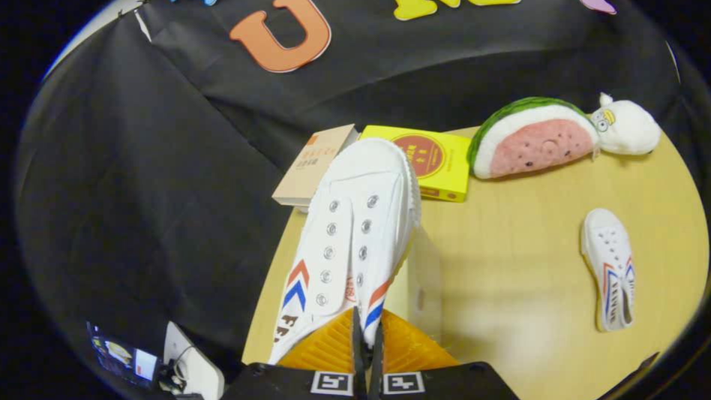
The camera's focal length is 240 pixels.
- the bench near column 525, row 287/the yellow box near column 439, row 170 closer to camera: the bench
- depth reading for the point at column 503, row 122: 36.8 cm
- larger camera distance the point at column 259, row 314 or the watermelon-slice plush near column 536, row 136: the point at column 259, row 314
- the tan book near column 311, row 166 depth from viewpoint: 62.7 cm
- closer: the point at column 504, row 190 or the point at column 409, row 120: the point at column 504, row 190
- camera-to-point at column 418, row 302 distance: 26.7 cm
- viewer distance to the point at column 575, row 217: 30.3 cm
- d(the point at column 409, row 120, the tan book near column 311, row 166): 36.1 cm
